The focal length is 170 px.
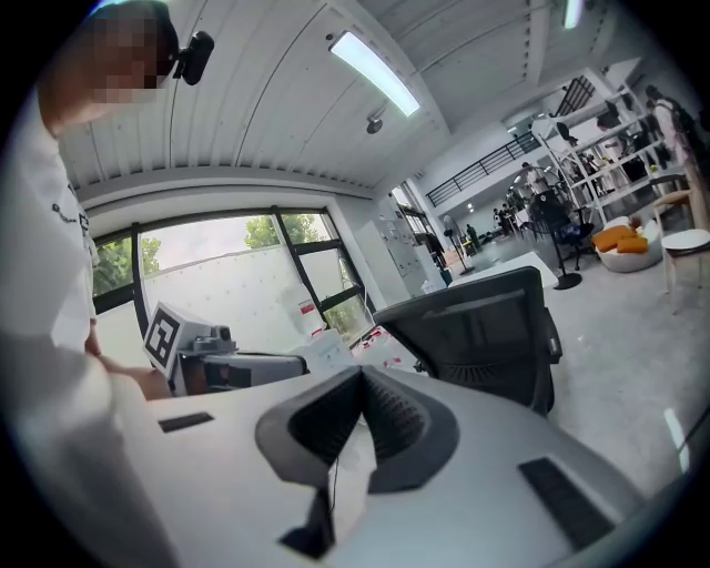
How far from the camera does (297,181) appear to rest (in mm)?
2005

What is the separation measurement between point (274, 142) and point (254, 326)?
202.8cm

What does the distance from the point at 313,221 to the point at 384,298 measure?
1.683 metres

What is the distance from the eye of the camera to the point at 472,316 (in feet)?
1.159

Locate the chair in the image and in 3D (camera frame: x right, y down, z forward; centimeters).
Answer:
(483, 334), at (31.9, 13.9, 37.0)

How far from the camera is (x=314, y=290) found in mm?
2243

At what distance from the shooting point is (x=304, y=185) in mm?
2126

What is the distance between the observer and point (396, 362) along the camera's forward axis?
5.398 feet

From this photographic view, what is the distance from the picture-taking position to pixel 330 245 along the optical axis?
100.62 inches

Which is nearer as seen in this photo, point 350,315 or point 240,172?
point 240,172

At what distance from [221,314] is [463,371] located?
193.7 centimetres

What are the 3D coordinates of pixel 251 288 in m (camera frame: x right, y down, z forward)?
(-1.201, 0.083, 1.629)

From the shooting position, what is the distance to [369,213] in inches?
122.33

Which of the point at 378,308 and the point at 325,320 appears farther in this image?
the point at 378,308

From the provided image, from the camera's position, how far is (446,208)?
5.708 meters

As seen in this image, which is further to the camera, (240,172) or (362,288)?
(362,288)

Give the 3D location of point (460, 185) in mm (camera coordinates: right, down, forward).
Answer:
(3647, -3507, 5096)

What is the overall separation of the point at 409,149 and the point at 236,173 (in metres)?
2.758
